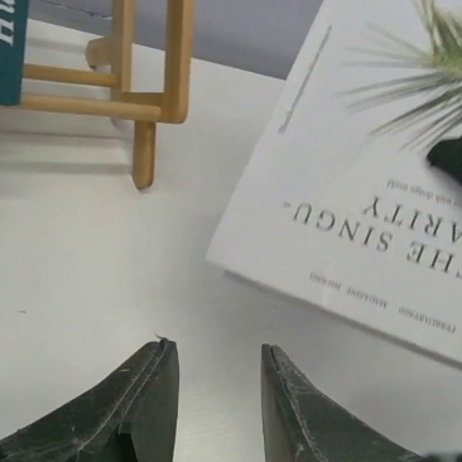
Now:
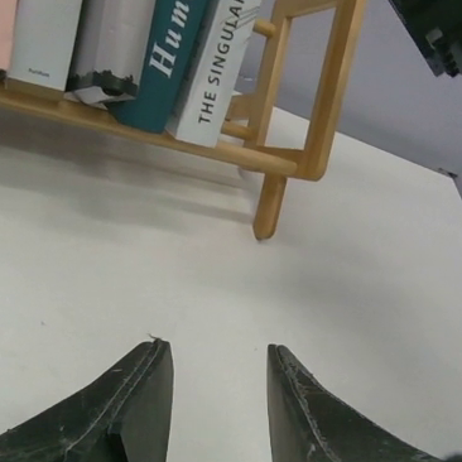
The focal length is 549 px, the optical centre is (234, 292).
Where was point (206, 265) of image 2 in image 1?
[87, 226]
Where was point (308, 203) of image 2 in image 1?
[184, 140]
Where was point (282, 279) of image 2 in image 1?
[169, 226]
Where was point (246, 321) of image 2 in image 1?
[136, 275]
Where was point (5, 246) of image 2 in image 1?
out of view
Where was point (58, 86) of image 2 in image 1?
out of view
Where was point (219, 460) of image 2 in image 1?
hidden
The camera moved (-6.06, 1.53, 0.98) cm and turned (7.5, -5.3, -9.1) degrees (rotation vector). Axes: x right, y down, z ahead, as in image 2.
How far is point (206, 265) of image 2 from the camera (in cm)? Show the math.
Same point in image 1: (87, 226)
Lens distortion: small
With the camera's turn undone = (87, 226) rotated by (-7.5, 5.3, 9.1) degrees = (147, 281)
Parallax in x = 147 - 206 = -59 px
Pixels from centre = 147 - 234 = -87 px
Depth = (focal length * move right - pixels from centre * move ahead) / parallax = (549 * (-6.06) - (-87) * 0.98) / (-59) = (-3326.94 - (-85.26)) / (-59) = -3241.68 / (-59) = 54.9 cm
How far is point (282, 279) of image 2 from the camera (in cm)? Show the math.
Same point in image 1: (169, 226)
Lens distortion: small
With the camera's turn undone = (169, 226) rotated by (-7.5, 5.3, 9.1) degrees = (226, 293)
Parallax in x = 226 - 282 = -56 px
Pixels from centre = 226 - 234 = -8 px
Depth = (focal length * move right - pixels from centre * move ahead) / parallax = (549 * (-6.06) - (-8) * 0.98) / (-56) = (-3326.94 - (-7.84)) / (-56) = -3319.1 / (-56) = 59.3 cm
